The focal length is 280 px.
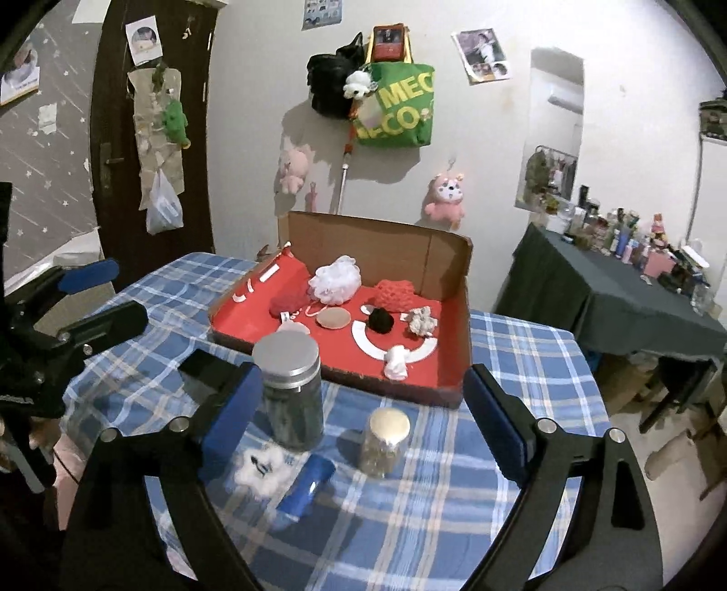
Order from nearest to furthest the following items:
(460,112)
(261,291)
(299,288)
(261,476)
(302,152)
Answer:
(261,476) → (261,291) → (299,288) → (460,112) → (302,152)

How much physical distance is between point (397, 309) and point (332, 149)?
3.518 ft

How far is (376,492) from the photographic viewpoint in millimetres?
224

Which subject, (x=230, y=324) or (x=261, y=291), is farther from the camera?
(x=261, y=291)

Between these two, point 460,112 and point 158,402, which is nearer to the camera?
point 158,402

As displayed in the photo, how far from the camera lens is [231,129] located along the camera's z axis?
1312 millimetres

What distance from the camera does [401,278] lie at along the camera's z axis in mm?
538

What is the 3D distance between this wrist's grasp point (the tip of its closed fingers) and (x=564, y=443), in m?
0.09

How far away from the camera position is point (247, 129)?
1293mm

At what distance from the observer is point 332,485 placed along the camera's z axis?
0.23 meters

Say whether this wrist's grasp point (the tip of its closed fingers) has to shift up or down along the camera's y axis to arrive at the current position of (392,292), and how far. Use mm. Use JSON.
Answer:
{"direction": "up", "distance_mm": 33}

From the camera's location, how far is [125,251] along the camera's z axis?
3.316 feet

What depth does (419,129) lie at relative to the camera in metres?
0.96

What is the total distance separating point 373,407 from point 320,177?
1.27 m

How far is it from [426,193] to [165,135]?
1381mm

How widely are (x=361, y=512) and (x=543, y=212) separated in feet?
4.39

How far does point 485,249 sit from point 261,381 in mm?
1370

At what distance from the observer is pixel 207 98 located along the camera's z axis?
1.23m

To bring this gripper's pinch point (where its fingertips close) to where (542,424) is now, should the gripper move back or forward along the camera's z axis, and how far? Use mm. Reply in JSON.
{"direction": "back", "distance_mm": 65}

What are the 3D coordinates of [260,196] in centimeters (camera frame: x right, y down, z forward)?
(-57.5, -53.6, 147.6)

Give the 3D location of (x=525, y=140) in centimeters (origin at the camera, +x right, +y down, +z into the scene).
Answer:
(74.6, -68.0, 97.9)

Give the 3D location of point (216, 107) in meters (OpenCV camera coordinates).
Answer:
(-0.864, -1.099, 1.256)

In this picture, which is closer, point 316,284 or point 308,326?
point 308,326

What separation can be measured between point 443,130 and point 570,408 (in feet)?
3.89

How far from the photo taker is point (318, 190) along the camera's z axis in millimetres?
1372

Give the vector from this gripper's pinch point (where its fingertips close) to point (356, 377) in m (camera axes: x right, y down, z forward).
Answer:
(-0.007, 0.064, 0.187)

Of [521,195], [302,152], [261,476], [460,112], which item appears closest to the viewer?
[261,476]
